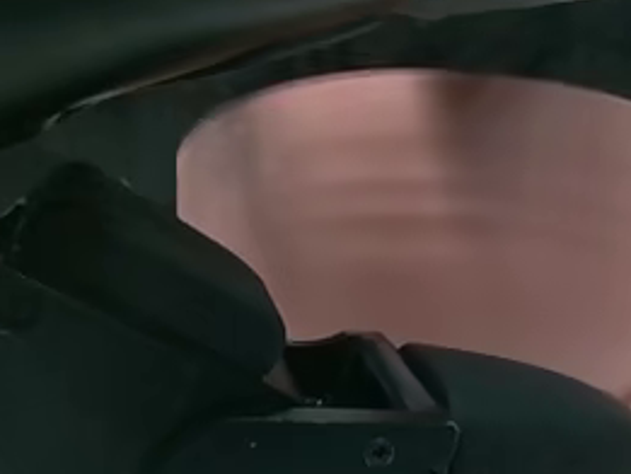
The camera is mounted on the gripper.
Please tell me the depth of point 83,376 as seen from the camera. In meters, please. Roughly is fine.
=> Maybe 0.09m.
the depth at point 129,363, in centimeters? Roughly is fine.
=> Estimated at 9cm.
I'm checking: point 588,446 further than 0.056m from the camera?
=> Yes
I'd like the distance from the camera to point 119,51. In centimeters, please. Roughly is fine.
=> 7cm.
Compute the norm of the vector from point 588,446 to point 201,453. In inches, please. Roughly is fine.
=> Roughly 2in.
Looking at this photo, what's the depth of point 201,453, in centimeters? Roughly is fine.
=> That's 10cm.
